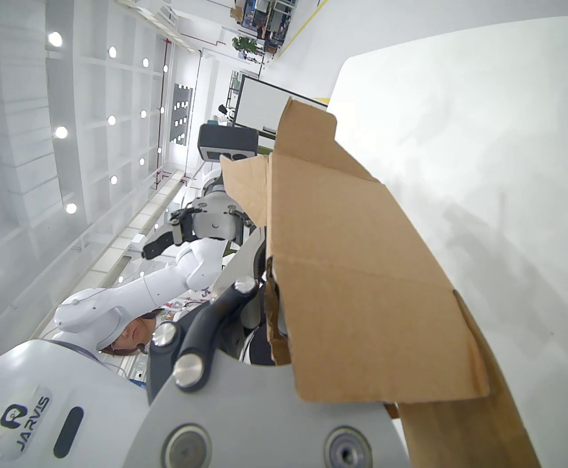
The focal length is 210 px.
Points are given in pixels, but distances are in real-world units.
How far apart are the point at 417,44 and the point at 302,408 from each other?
41.0cm

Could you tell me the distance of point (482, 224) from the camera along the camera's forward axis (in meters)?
0.176

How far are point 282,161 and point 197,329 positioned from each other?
0.299ft

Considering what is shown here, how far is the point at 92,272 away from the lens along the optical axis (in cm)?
448.7

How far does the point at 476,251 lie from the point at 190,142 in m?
7.190

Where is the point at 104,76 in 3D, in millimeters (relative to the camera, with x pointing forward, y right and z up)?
(4088, -3599, 2980)

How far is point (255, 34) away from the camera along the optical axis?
4558mm

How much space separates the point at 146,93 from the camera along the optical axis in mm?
5450

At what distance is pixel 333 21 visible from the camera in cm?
225.0

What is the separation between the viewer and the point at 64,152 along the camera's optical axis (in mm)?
3806

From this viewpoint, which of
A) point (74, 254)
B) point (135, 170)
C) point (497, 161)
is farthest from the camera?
point (135, 170)

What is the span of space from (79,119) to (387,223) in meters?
5.685

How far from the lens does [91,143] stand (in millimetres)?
4198

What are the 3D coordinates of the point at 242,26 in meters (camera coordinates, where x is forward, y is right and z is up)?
(4.543, -0.815, 4.355)

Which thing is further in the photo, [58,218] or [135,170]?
[135,170]

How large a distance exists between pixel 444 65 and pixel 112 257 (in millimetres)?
6324

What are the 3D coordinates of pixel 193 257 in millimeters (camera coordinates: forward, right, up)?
(493, -201, -87)

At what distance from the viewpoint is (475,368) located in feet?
0.190

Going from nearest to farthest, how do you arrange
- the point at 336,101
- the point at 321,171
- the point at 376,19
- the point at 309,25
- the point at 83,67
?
1. the point at 321,171
2. the point at 336,101
3. the point at 376,19
4. the point at 309,25
5. the point at 83,67

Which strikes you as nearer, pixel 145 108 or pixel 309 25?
pixel 309 25

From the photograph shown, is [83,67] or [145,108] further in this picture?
[145,108]

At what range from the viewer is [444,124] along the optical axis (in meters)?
0.224

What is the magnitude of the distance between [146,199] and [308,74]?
18.640ft
